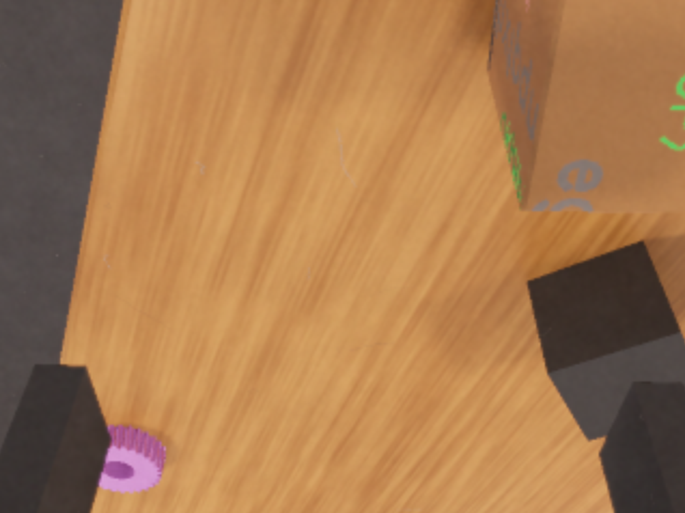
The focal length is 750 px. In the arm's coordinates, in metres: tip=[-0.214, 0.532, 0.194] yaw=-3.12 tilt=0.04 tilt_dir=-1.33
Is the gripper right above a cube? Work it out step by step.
Cube: pixel (610, 335)
Going straight down, the gripper lands at: (363, 90)
Offset right in the picture ≈ 0.069 m
Offset up in the picture ≈ -0.054 m
Picture right, in the arm's axes = (cos(yaw), sin(yaw)) = (cos(-3.12), sin(-3.12)) = (-1.000, -0.022)
Picture up, in the arm's axes = (-sin(yaw), cos(yaw)) = (0.022, -1.000)
Move = offset right × picture right + offset up × picture up = 0.069 × (-1.000, -0.022) + (-0.054) × (0.022, -1.000) = (-0.070, 0.052) m
Goal = tip + move = (-0.214, 0.532) + (-0.070, 0.052) = (-0.284, 0.584) m
Length of the move = √((-0.070)² + 0.052²) = 0.087 m
Lined up (within 0.02 m)? 0.087 ≥ 0.02, so no
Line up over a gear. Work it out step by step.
Gear: pixel (138, 455)
Going straight down, the gripper lands at: (363, 90)
Offset right in the picture ≈ -0.078 m
Offset up in the picture ≈ -0.152 m
Picture right, in the arm's axes = (cos(yaw), sin(yaw)) = (cos(-3.12), sin(-3.12)) = (-1.000, -0.022)
Picture up, in the arm's axes = (-sin(yaw), cos(yaw)) = (0.022, -1.000)
Move = offset right × picture right + offset up × picture up = -0.078 × (-1.000, -0.022) + (-0.152) × (0.022, -1.000) = (0.075, 0.154) m
Goal = tip + move = (-0.214, 0.532) + (0.075, 0.154) = (-0.139, 0.686) m
Length of the move = √(0.075² + 0.154²) = 0.171 m
Lined up to begin with (within 0.02 m)? 0.171 ≥ 0.02, so no
